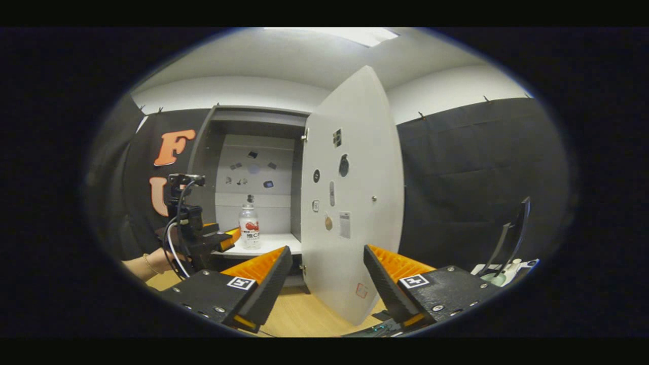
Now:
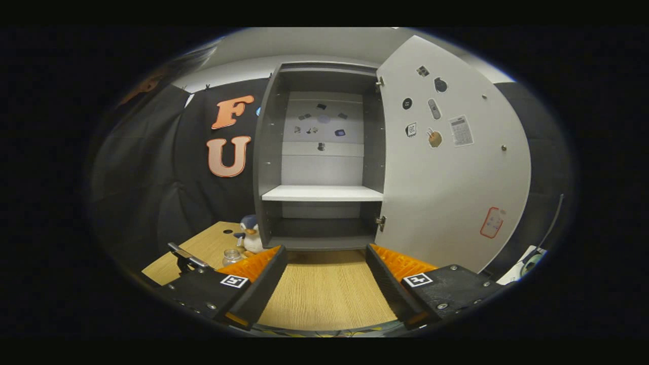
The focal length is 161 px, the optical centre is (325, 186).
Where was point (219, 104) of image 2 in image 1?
[163, 136]
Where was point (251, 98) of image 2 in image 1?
[193, 133]
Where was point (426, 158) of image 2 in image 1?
[323, 234]
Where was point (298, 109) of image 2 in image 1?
[230, 157]
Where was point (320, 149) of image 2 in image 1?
[249, 201]
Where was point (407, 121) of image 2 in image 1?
[314, 196]
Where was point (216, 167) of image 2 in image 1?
[159, 206]
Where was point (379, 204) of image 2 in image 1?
[299, 255]
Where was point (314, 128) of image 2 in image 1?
[244, 179]
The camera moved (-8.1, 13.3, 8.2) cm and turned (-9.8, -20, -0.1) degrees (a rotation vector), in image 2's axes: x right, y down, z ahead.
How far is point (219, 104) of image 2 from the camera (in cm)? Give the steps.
Match in image 1: (163, 136)
Lens distortion: too large to triangulate
Depth by eye ≈ 78.3 cm
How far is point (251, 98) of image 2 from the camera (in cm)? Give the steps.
Match in image 1: (193, 133)
Lens distortion: too large to triangulate
Depth by eye ≈ 81.4 cm
